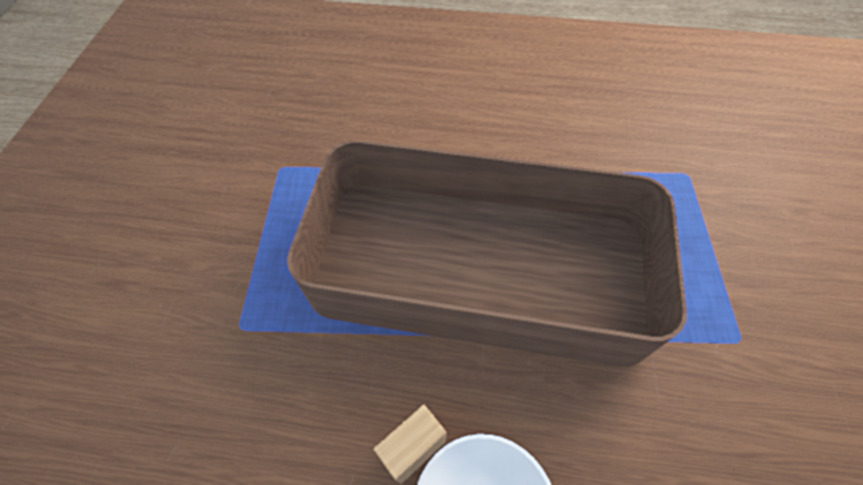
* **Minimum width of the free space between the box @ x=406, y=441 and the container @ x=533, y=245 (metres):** 0.084
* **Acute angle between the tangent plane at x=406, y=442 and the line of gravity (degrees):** 90
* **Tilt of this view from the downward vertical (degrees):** 30
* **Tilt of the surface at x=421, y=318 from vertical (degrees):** 0
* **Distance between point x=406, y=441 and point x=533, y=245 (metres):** 0.273
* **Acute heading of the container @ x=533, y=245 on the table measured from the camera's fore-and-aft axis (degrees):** 79
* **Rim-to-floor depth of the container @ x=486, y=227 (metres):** 0.082
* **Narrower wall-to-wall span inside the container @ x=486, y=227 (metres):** 0.181
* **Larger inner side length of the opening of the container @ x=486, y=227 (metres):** 0.374
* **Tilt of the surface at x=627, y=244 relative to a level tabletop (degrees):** 0
